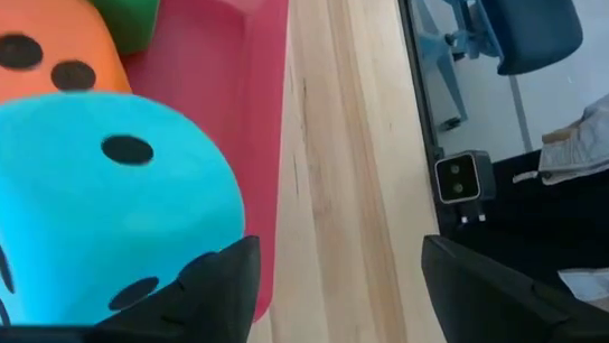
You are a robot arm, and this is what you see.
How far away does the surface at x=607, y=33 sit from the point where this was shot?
2124 millimetres

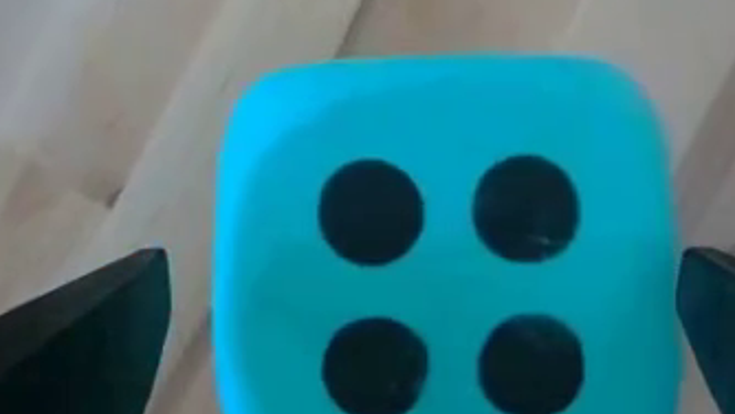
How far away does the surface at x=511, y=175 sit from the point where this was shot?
115 millimetres

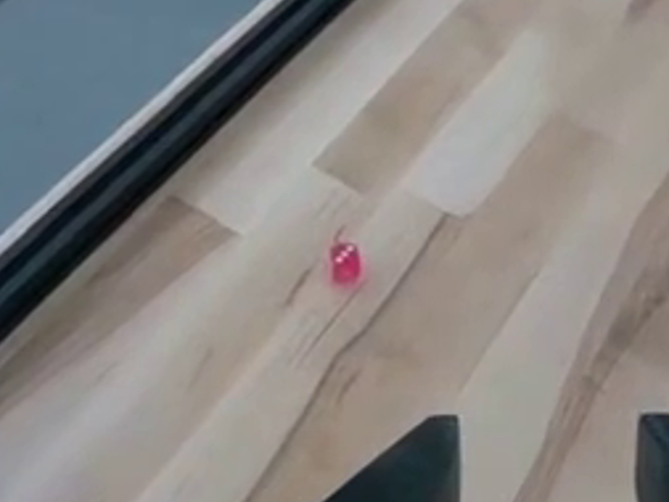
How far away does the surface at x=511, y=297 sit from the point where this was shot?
409 millimetres

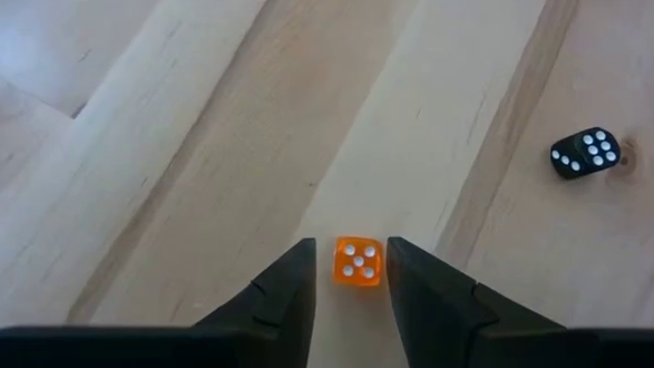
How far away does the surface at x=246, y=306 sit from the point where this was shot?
64 millimetres

